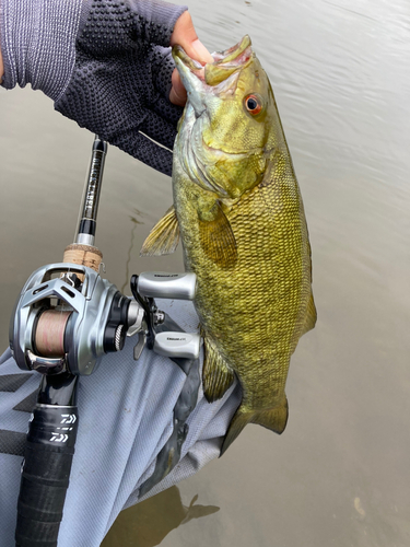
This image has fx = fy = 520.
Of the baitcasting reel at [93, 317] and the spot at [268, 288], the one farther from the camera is the spot at [268, 288].
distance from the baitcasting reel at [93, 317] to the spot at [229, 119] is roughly 16.7 centimeters
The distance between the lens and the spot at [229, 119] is 36.5 centimeters.
